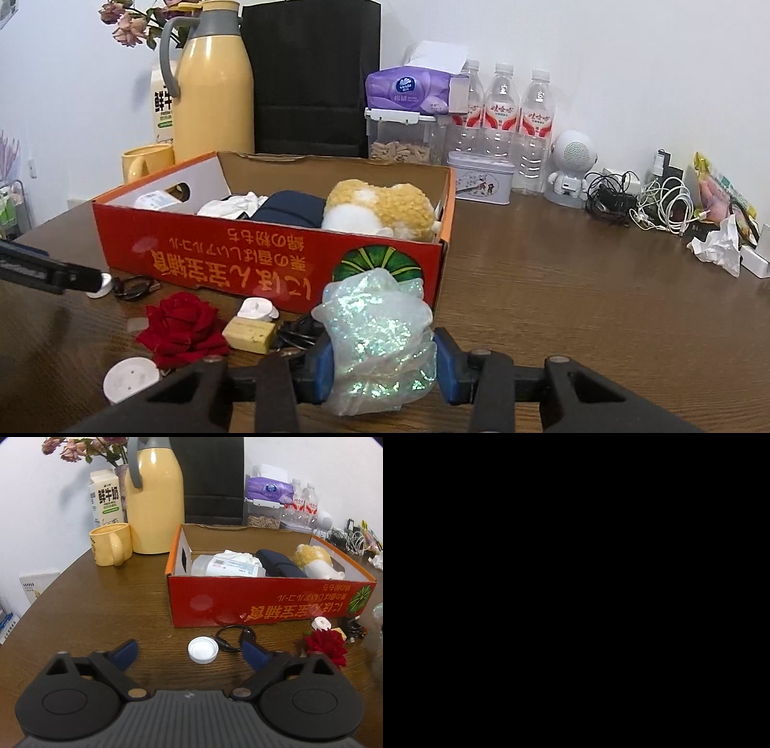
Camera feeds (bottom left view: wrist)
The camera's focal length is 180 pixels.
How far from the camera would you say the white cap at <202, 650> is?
Depth: 6.8 inches.
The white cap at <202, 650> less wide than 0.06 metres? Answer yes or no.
Yes
